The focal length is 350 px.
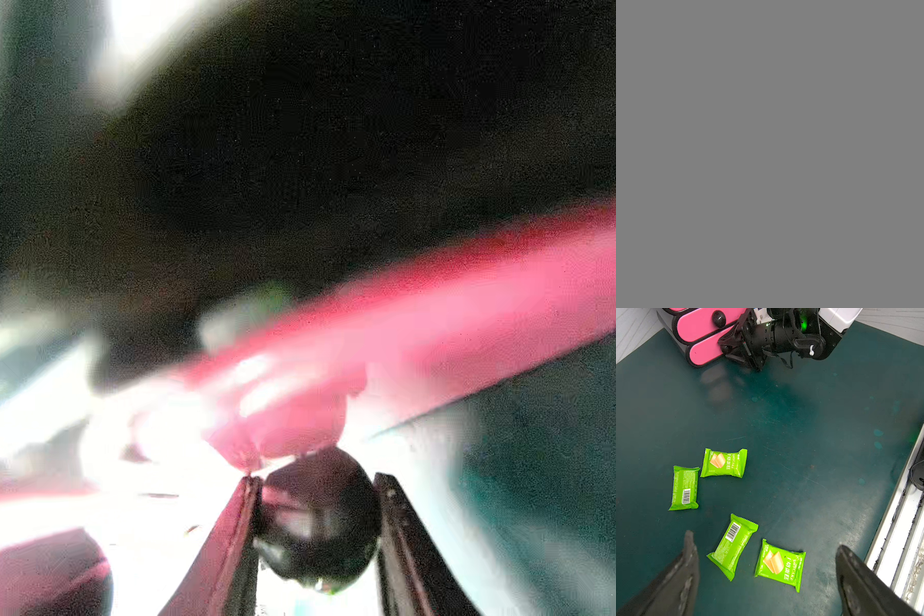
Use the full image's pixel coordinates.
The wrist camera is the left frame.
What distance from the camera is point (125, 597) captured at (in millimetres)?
76

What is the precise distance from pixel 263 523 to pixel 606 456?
6.9 centimetres

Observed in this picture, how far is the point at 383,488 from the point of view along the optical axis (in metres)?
0.08

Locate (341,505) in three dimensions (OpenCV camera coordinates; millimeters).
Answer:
(8, 42, 79)

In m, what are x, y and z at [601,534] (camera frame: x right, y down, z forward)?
(0.048, 0.034, 0.057)

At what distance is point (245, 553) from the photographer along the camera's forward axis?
0.08 metres

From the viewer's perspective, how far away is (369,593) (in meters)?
0.11

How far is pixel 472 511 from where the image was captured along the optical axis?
0.276 feet

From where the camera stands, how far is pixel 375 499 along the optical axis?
0.268 feet

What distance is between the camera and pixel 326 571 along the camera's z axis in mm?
76

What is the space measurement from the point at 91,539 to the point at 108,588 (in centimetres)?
1.1

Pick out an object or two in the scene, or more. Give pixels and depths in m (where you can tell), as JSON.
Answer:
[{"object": "black knob", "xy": [318, 522], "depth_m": 0.078}, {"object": "bottom drawer", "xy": [500, 299]}]

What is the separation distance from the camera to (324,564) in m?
0.08
